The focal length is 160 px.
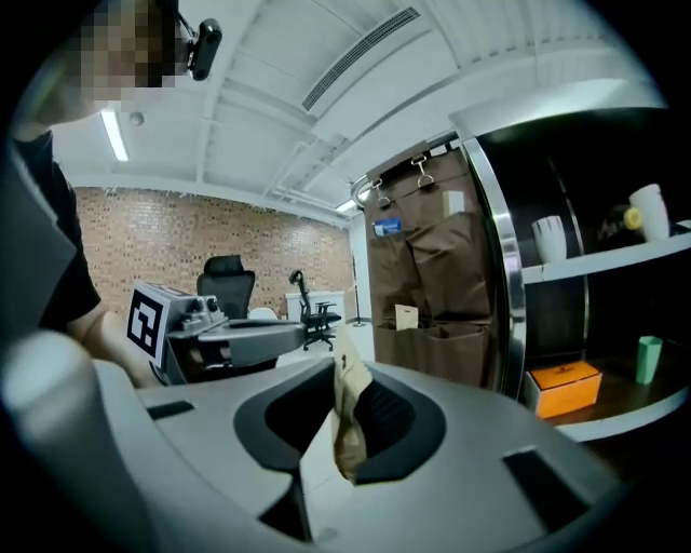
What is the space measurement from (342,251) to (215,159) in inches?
120.81

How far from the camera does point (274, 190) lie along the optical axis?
8.330 ft

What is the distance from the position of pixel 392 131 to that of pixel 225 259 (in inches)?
95.85

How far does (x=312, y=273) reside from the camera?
330.0 centimetres

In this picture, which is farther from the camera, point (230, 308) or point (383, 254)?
point (230, 308)

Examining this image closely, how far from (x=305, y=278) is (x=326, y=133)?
243.8 cm

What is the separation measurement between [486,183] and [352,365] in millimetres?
305

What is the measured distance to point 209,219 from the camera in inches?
82.26

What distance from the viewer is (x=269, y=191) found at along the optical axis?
2554mm

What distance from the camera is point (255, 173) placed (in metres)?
2.206

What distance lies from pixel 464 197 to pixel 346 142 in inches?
93.27

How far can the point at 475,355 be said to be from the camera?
0.210 metres

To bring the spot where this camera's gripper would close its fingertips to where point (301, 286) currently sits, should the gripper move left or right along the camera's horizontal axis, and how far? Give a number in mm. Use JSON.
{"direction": "left", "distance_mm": 589}

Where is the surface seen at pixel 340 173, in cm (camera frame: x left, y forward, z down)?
(7.6, 247.8, -171.9)

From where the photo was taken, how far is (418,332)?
294 millimetres

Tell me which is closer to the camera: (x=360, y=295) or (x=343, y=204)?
(x=343, y=204)

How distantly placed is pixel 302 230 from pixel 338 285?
144.0 centimetres

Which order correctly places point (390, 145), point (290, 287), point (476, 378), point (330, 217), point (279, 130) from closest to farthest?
point (476, 378)
point (279, 130)
point (390, 145)
point (290, 287)
point (330, 217)

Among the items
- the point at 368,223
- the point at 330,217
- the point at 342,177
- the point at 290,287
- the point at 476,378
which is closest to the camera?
the point at 476,378

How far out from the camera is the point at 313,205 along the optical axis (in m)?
3.297

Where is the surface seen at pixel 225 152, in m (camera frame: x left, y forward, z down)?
(1.691, 1.659, -1.731)

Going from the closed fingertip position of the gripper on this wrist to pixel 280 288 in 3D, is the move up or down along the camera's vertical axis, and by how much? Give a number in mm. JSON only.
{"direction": "down", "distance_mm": 188}

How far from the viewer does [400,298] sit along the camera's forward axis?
1.081 feet

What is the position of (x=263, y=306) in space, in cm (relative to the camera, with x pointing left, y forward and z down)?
(138.3, 258.7, 52.2)

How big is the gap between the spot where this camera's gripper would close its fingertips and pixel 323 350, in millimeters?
2261

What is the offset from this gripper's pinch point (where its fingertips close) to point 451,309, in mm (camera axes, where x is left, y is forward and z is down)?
(-193, 146, 6)
